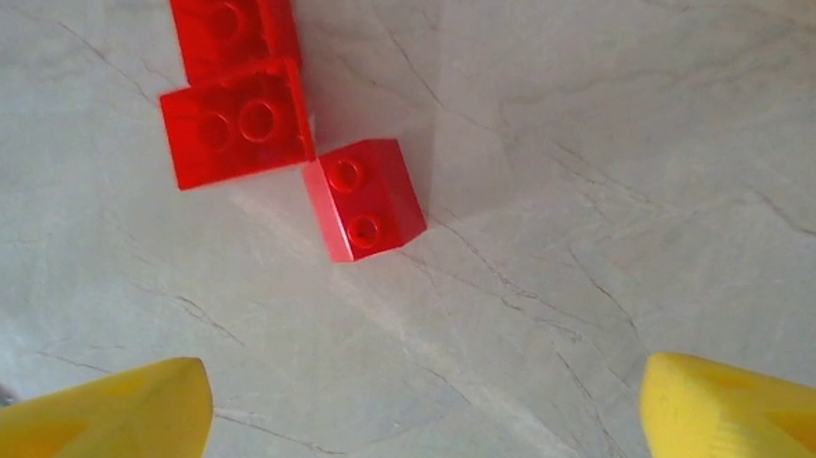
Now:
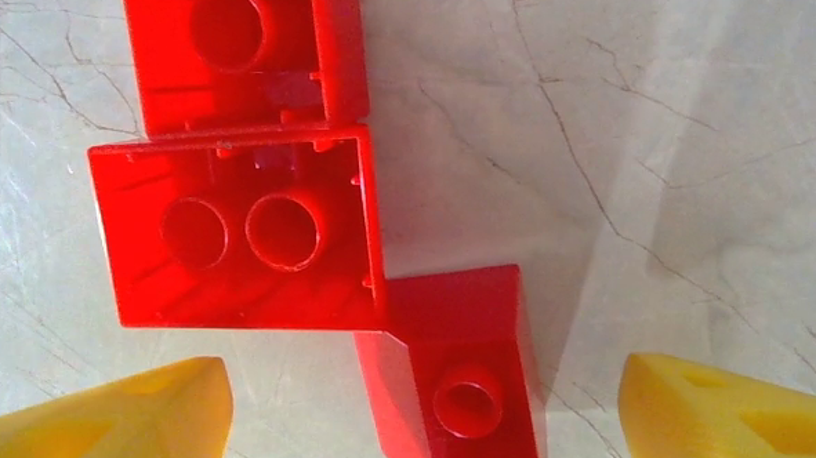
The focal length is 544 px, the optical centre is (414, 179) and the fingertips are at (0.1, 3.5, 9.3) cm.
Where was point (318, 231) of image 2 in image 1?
[274, 116]
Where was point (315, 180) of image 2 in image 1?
[272, 93]
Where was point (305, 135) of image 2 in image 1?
[262, 65]
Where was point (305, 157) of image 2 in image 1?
[267, 83]
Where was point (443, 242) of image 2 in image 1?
[355, 132]
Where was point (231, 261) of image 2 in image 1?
[233, 144]
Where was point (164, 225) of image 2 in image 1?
[199, 130]
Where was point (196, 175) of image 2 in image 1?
[215, 108]
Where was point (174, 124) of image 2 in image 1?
[202, 77]
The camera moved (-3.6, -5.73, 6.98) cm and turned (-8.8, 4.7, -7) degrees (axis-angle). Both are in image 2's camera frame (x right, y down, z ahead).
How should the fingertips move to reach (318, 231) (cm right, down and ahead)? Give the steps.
In image 1: (274, 116)
Lens distortion: small
With the camera's turn undone = (274, 116) rotated by (8.8, -4.7, 7) degrees = (234, 6)
Disparity in y = 6 - 231 = -225 px
Pixels from centre = 6 - 179 = -173 px
Depth = (focal length * move down - pixels from centre * move ahead) / disparity = (544 * (-5.73) - (-173) * 6.98) / (-225) = (-3117.12 - (-1207.54)) / (-225) = -1909.58 / (-225) = 8.5 cm
Right of the camera = (x - centre x) * depth / focal length = (318 - 414) * 8.5 / 544 = -1.5 cm
Down from the camera = (y - centre y) * depth / focal length = (231 - 179) * 8.5 / 544 = 0.8 cm
From the fingertips = (right, down, depth) - fingertips = (-1.5, 0.8, 8.5) - (0.1, 3.5, 9.3) = (-1.6, -2.7, -0.8) cm
Between the fingers? no
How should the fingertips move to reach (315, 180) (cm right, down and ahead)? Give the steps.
In image 1: (272, 93)
Lens distortion: small
With the camera's turn undone = (272, 93) rotated by (8.8, -4.7, 7) degrees = (234, -20)
Disparity in y = -20 - 180 = -200 px
Pixels from centre = -20 - 179 = -199 px
Depth = (focal length * move down - pixels from centre * move ahead) / disparity = (544 * (-5.73) - (-199) * 6.98) / (-200) = (-3117.12 - (-1389.02)) / (-200) = -1728.1 / (-200) = 8.6 cm
Right of the camera = (x - centre x) * depth / focal length = (315 - 414) * 8.6 / 544 = -1.6 cm
Down from the camera = (y - centre y) * depth / focal length = (180 - 179) * 8.6 / 544 = 0.0 cm
From the fingertips = (right, down, depth) - fingertips = (-1.6, 0.0, 8.6) - (0.1, 3.5, 9.3) = (-1.7, -3.5, -0.7) cm
Between the fingers? no
